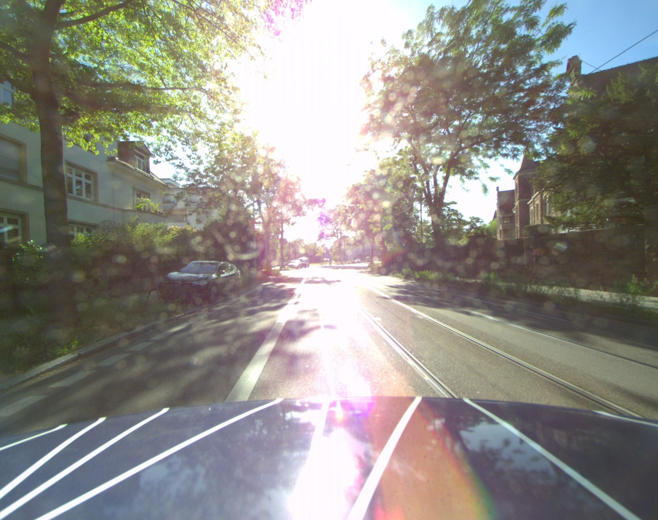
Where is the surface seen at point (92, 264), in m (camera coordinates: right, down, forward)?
(-8.77, 0.16, 9.94)

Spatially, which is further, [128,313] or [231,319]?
[231,319]

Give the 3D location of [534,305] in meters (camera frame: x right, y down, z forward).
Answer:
(6.45, 1.45, 8.51)

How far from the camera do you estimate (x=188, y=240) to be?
24302 millimetres

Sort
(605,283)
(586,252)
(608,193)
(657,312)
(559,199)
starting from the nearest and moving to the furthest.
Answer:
(657,312)
(605,283)
(586,252)
(608,193)
(559,199)

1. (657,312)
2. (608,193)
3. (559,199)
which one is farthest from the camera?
(559,199)

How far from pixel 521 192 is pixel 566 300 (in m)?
59.5

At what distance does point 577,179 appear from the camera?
13.2 m

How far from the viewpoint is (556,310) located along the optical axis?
7676mm

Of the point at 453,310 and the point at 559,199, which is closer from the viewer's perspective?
the point at 453,310

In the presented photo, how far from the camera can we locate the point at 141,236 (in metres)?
17.6

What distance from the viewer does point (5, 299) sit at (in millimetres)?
7116

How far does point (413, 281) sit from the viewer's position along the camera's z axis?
18800 millimetres

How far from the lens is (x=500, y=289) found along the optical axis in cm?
1091

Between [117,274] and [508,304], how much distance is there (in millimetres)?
16025

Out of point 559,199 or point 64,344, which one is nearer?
point 64,344

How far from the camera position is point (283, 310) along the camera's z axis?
29.8 feet

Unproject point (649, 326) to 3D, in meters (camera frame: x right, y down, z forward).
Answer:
(6.81, 1.42, 5.74)

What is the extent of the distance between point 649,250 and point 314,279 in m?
16.9

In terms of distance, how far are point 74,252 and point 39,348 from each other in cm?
1042

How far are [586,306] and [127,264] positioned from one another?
1853cm

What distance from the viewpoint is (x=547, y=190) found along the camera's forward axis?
15411 mm

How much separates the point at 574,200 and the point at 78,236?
29.5 m
